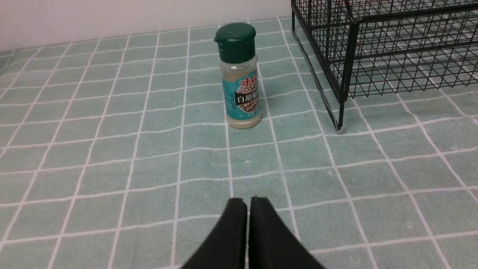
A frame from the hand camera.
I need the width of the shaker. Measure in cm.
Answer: 3.5 cm
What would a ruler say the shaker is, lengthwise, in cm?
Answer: 10.6 cm
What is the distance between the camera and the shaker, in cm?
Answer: 31.8 cm
